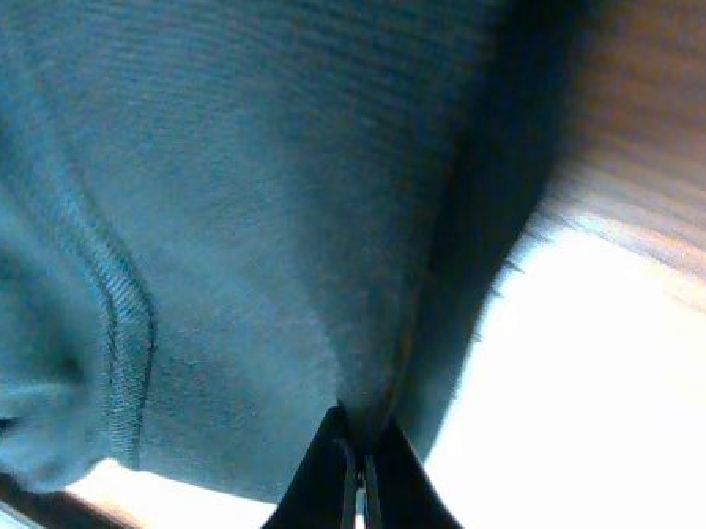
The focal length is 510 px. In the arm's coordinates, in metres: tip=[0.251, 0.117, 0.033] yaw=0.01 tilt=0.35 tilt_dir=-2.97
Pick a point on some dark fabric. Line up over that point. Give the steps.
Dark fabric: pixel (174, 155)
Going straight down, the gripper lands at: (418, 312)
Error right in the picture: about -0.068 m
Error up in the picture: about 0.036 m
Picture right, in the arm's axes = (cos(yaw), sin(yaw)) = (cos(0.01), sin(0.01)) = (1.000, 0.010)
Picture up, in the arm's axes = (-sin(yaw), cos(yaw)) = (-0.010, 1.000)
Move = error right * picture right + error up * picture up = -0.068 * (1.000, 0.010) + 0.036 * (-0.010, 1.000) = (-0.068, 0.035) m
Target = tip + move = (0.251, 0.117) + (-0.068, 0.035) = (0.183, 0.152) m
Distance to move = sqrt((-0.068)^2 + 0.035^2) = 0.076 m
Already lined up (within 0.02 m)? 0.076 >= 0.02, so no
